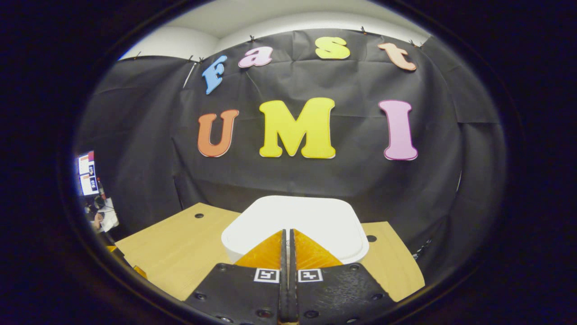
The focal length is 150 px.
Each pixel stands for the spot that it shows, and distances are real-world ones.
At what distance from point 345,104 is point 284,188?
52.3 cm

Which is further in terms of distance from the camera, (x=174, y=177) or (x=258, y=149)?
(x=174, y=177)

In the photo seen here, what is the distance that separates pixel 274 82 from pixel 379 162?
0.674 meters

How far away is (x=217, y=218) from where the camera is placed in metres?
0.662

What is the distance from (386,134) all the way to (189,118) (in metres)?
1.182

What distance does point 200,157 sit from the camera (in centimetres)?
78.2

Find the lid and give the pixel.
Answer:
(297, 216)

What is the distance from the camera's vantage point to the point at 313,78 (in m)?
0.577

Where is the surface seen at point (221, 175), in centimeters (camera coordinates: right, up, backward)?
(-39.4, -5.5, -75.6)

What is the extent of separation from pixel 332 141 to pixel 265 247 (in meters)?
0.566

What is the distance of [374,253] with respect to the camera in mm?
367

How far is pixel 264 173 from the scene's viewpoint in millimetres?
696

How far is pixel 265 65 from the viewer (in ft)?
2.064

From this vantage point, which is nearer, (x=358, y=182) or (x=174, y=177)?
(x=358, y=182)

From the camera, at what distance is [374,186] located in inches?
21.83

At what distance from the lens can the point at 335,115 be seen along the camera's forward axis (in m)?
0.575

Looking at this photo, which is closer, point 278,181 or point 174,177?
point 278,181

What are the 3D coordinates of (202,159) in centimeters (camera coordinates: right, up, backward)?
(-54.6, 5.1, -78.0)
